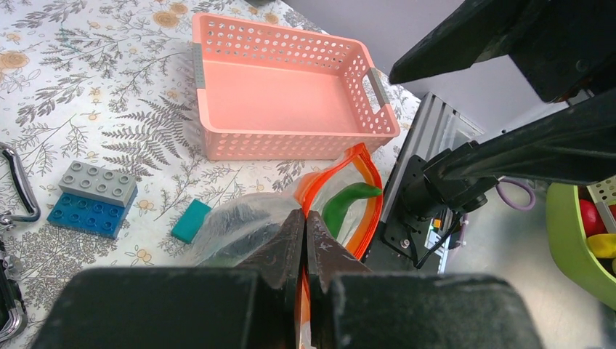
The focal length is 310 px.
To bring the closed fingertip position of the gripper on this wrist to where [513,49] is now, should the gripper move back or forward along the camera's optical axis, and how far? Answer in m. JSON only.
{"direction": "forward", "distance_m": 0.024}

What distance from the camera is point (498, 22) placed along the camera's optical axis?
14.9cm

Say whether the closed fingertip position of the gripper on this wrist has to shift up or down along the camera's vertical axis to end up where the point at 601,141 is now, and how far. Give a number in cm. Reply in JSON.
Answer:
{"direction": "up", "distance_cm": 3.3}

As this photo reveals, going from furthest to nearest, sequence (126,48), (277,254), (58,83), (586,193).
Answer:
(586,193), (126,48), (58,83), (277,254)

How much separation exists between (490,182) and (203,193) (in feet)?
1.216

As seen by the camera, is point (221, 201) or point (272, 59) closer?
point (221, 201)

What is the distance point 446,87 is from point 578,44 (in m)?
0.600

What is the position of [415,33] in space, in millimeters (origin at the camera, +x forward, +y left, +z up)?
(650, -223, 303)

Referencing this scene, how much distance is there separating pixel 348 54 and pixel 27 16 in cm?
48.7

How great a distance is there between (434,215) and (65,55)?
0.590 meters

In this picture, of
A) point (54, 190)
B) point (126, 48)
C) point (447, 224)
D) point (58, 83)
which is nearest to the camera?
point (54, 190)

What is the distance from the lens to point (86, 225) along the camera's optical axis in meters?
0.328

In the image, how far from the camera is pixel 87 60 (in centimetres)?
43.8

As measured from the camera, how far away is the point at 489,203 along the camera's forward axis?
24.06 inches

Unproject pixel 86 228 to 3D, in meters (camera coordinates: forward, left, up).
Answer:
(0.327, 0.236, -0.054)

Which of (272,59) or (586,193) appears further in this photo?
(586,193)

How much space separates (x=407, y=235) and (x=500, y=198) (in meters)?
0.275

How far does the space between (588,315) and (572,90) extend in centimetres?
63.0

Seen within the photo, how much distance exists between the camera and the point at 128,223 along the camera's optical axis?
0.360m

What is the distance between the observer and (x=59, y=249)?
325mm

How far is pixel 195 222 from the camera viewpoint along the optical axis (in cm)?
37.7

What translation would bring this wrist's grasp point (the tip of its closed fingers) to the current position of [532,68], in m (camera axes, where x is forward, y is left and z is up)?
(0.020, -0.124, 0.078)

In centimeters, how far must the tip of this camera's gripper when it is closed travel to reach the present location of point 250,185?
30.3

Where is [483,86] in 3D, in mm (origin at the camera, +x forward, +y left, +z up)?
(664, -373, 195)

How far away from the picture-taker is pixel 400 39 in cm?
67.2

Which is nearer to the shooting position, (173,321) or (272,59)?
(173,321)

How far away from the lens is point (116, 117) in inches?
16.33
